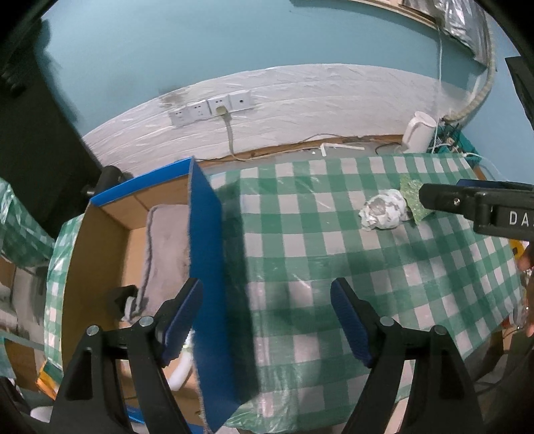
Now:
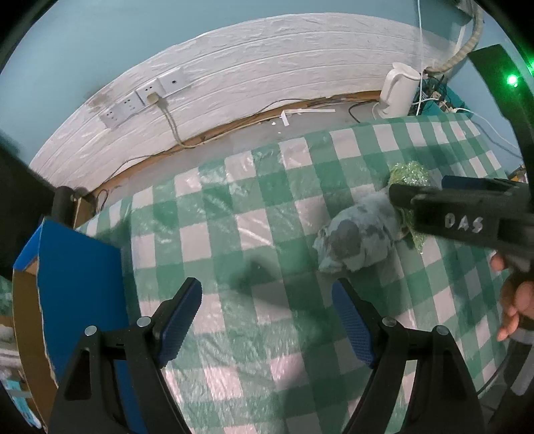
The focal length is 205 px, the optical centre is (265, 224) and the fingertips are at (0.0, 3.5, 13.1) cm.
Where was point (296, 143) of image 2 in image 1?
[350, 160]
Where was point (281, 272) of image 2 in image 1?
[340, 227]
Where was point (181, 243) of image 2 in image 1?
[279, 203]
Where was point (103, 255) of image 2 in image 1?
[213, 204]
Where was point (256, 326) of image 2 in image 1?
[325, 255]
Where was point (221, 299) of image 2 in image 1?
[304, 237]
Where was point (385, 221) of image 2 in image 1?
[398, 202]
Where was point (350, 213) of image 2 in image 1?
[380, 196]
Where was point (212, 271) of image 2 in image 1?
[300, 221]
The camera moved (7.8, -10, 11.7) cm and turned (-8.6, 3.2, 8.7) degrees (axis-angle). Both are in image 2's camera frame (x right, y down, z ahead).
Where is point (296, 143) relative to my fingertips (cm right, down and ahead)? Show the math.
Same point in image 1: (350, 160)
Lens distortion: too large to triangulate
Depth by eye ≈ 20.4 cm
Right of the camera ≈ 3.3 cm
Down from the camera ≈ -8.7 cm
Offset = (right, down, depth) − fingertips = (3.3, -8.7, 20.4) − (0.0, 3.5, 13.1) = (3.3, -12.2, 7.3) cm
Would closing now pinch that exact spot? no
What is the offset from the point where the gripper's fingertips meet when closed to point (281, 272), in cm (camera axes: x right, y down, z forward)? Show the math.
Same point in image 1: (340, 227)
Lens distortion: small
With the camera's turn undone = (340, 227) rotated by (8.6, -3.2, -8.7) degrees = (325, 186)
Parallax in y = 186 − 272 = -86 px
Pixels from centre = 186 − 224 = -38 px
Depth = (focal length × move down − pixels from centre × move ahead) / parallax = (205 × (-10) − (-38) × 11.7) / (-86) = (-2050 − (-444.6)) / (-86) = -1605.4 / (-86) = 18.7 cm
Right of the camera = (x − centre x) × depth / focal length = (281 − 265) × 18.7 / 205 = 1.5 cm
Down from the camera = (y − centre y) × depth / focal length = (272 − 224) × 18.7 / 205 = 4.4 cm
Offset = (right, down, depth) − fingertips = (1.5, 4.4, 18.7) − (0.0, 3.5, 13.1) = (1.5, 0.9, 5.6) cm
Would closing now pinch that exact spot? no
